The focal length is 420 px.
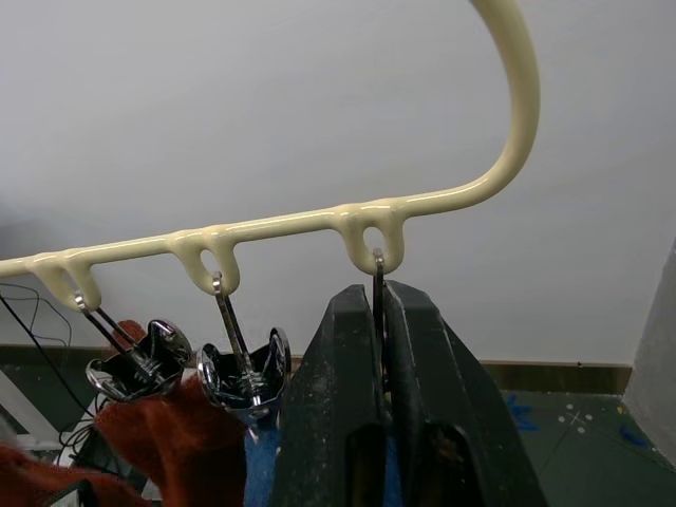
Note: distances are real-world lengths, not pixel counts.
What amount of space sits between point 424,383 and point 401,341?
1.2cm

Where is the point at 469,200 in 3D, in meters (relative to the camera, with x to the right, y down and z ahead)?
(0.034, -0.013, 0.107)

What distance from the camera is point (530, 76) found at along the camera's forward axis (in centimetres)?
7.9

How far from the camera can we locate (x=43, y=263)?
0.128 meters

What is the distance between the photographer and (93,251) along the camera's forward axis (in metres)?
0.127

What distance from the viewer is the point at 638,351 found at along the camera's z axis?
895 millimetres

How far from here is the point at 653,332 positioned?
2.673 feet

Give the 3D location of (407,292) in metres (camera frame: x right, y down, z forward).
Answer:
(0.015, 0.009, 0.089)

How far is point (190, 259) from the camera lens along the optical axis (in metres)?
0.125

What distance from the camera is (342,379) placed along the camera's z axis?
0.215 feet

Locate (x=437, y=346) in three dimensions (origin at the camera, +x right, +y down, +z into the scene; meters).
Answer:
(0.017, 0.017, 0.072)

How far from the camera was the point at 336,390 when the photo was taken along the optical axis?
64 mm

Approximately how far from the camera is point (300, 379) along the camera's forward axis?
69mm
